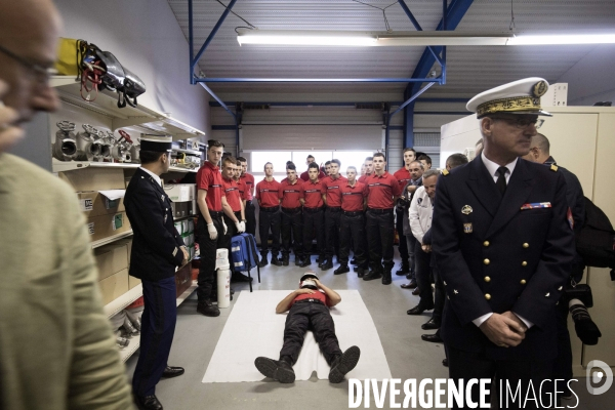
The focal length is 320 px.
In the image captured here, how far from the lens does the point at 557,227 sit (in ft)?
4.55

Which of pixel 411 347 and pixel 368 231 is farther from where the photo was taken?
pixel 368 231

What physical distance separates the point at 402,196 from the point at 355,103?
14.8 feet

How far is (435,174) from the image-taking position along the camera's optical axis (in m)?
3.19

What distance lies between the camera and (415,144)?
890cm

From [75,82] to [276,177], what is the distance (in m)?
6.82

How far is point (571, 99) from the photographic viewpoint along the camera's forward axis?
317 inches

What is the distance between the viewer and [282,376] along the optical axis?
239 cm

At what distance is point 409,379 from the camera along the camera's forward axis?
2.53 metres

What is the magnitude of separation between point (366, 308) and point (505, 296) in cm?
265

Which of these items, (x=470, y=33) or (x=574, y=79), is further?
(x=574, y=79)

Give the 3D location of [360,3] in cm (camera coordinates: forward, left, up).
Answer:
(575, -95, 361)

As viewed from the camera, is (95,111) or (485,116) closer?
(485,116)

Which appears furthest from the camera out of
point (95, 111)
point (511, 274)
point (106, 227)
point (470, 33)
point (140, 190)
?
point (470, 33)

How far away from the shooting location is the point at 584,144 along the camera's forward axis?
258cm

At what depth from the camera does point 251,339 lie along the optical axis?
3082 mm

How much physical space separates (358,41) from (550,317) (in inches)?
150

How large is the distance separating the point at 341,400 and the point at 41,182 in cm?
242

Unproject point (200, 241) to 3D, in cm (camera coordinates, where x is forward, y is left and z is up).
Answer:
(389, 130, -44)

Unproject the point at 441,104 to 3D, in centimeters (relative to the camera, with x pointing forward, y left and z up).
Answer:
(892, -373, 281)

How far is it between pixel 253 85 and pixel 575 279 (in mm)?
8039

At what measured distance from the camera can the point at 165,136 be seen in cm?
239

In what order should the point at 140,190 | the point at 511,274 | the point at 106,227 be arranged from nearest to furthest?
the point at 511,274
the point at 140,190
the point at 106,227
